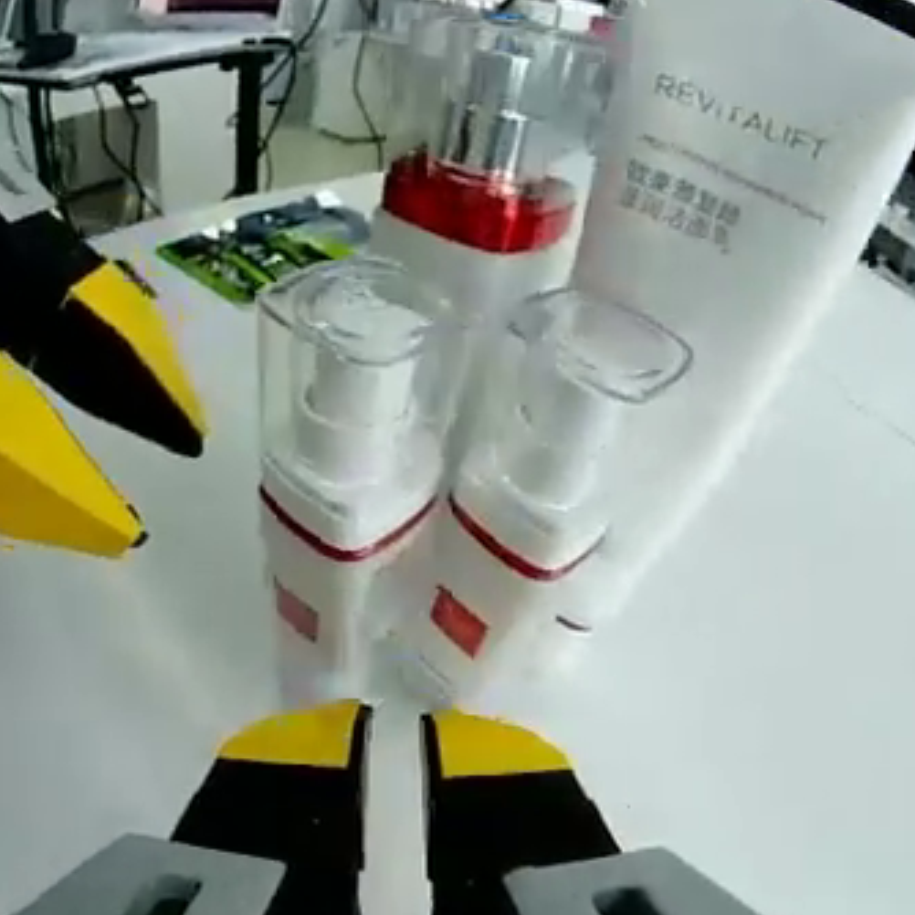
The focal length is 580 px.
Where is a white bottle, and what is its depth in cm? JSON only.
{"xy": [379, 398], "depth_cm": 8.5}
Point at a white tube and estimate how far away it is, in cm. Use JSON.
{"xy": [768, 110], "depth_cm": 6.9}
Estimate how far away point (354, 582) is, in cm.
10.4
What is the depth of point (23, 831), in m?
0.107
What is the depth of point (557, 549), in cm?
9.8
